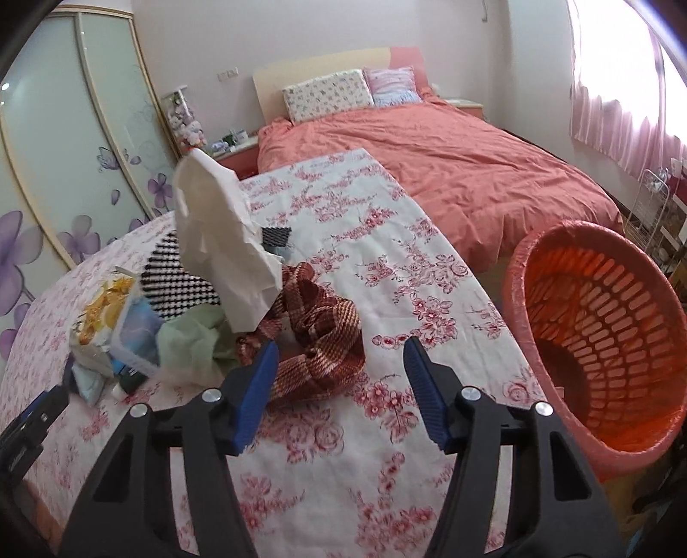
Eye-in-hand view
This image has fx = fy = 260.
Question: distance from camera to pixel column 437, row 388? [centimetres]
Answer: About 8 cm from the camera.

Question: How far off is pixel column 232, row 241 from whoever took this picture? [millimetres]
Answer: That's 142 mm.

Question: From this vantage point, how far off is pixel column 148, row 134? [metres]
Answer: 1.43 m or so.

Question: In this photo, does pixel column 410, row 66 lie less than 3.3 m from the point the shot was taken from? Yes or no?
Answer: yes

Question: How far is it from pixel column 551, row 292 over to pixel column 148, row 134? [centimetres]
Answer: I'd say 247 cm.

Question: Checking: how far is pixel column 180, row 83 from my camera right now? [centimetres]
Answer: 148 cm or so.

